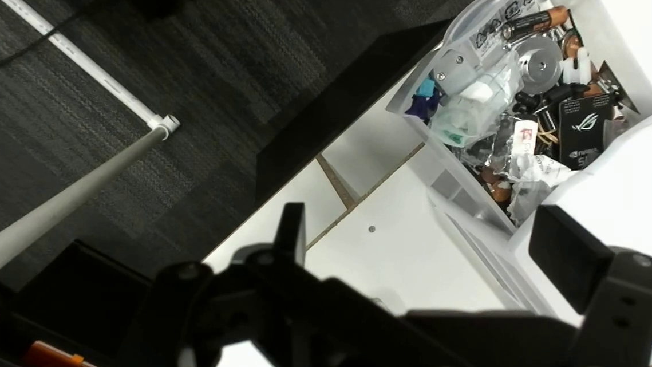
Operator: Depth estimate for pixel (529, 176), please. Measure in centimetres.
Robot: 31.9 centimetres.
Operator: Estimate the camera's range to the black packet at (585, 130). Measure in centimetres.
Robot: 33.8 centimetres.
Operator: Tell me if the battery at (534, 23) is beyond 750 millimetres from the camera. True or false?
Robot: False.
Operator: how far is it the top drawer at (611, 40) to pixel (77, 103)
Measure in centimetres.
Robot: 120.6 centimetres.
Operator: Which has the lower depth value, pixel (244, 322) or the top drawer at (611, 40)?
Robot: Pixel (244, 322).
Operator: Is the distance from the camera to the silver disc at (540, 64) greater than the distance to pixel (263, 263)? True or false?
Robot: True.
